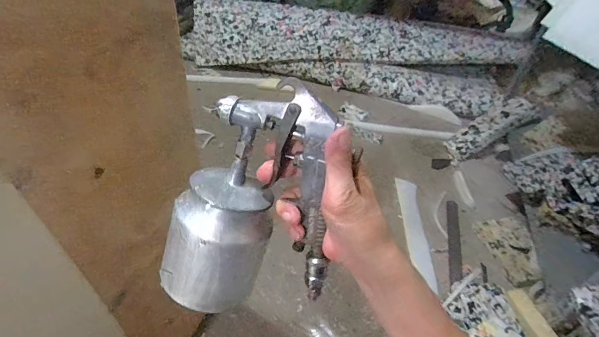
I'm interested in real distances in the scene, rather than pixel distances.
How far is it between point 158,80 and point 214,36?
147.7 cm

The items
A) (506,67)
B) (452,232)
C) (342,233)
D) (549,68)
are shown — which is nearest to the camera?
(342,233)

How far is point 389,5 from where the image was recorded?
182.8cm

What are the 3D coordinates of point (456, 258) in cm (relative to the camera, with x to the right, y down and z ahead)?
(47.9, 27.6, 111.3)

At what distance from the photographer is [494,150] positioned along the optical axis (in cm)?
140.6

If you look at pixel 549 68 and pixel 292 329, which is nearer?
pixel 292 329

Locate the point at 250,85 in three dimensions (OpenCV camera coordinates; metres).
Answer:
(-0.241, -0.405, 1.663)

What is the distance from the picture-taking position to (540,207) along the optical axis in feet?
3.589

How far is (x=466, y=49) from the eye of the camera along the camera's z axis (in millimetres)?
1670

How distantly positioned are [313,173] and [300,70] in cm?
153.8

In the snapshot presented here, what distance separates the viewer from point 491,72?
165.2cm

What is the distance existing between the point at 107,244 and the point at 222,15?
1.595 m

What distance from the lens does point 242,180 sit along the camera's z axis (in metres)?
0.336

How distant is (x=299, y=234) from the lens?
316 mm

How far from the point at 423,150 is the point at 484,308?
0.634m

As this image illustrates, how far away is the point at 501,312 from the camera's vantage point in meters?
0.937

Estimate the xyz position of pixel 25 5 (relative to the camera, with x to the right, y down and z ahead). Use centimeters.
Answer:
(-22.0, -13.0, 25.8)

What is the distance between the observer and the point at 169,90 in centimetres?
44.1

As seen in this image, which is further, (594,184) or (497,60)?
(497,60)

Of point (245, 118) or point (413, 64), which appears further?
point (413, 64)

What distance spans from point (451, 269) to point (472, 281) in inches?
2.44

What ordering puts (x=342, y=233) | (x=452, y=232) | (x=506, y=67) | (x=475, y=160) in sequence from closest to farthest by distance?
(x=342, y=233) < (x=452, y=232) < (x=475, y=160) < (x=506, y=67)

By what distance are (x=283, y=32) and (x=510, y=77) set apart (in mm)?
1060
